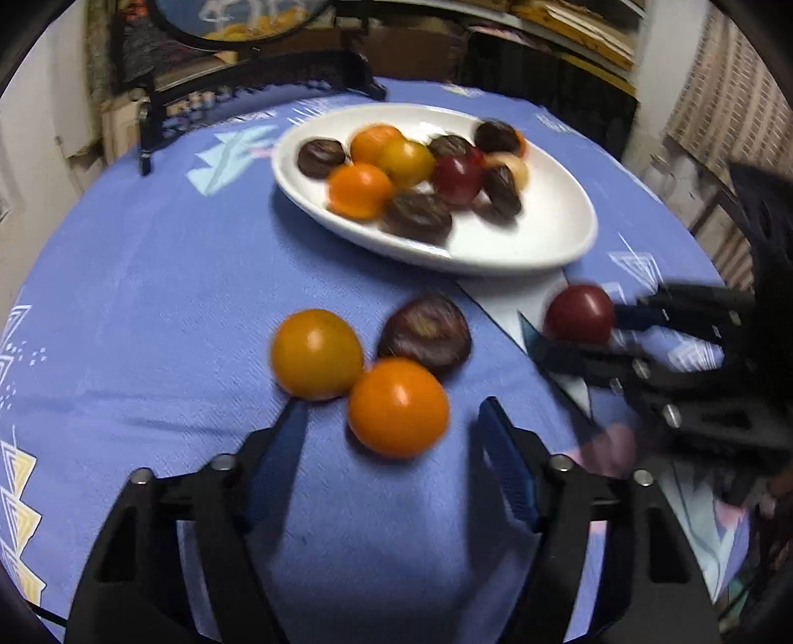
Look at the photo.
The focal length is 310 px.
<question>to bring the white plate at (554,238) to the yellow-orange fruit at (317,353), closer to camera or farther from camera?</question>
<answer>Closer</answer>
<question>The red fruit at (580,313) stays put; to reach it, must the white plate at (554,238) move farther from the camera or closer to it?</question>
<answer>Closer</answer>
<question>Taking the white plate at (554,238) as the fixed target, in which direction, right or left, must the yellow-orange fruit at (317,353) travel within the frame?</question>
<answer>Right</answer>
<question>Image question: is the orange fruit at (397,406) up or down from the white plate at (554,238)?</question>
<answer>Down</answer>
